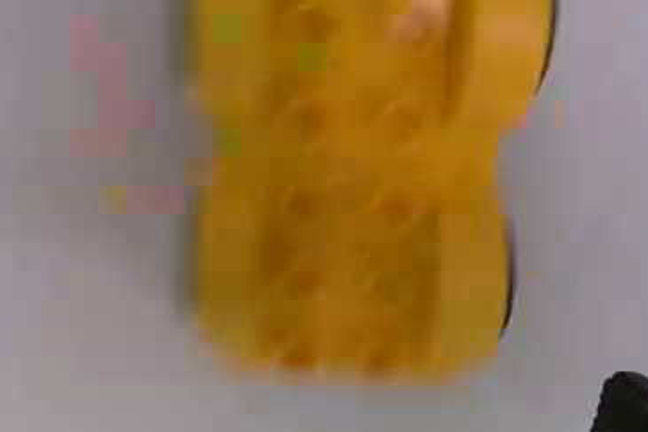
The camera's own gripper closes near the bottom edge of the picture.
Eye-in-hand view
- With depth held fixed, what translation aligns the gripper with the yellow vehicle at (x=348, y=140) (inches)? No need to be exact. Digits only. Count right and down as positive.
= 1, -1
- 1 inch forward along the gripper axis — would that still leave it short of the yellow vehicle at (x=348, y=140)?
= Yes.
